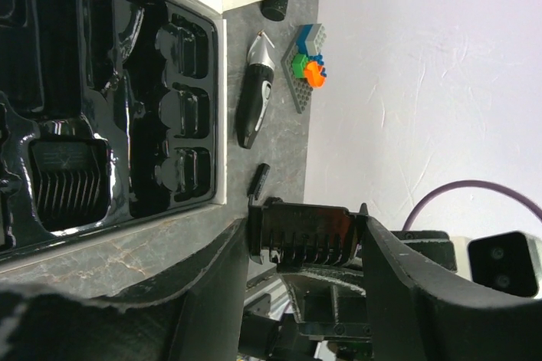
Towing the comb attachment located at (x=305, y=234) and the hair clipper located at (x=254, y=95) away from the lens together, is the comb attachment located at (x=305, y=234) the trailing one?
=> yes
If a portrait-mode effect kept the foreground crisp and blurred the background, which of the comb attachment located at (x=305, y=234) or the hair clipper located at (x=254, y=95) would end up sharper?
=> the comb attachment
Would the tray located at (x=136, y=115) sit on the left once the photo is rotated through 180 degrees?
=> no
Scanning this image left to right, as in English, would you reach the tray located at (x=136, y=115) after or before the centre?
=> before
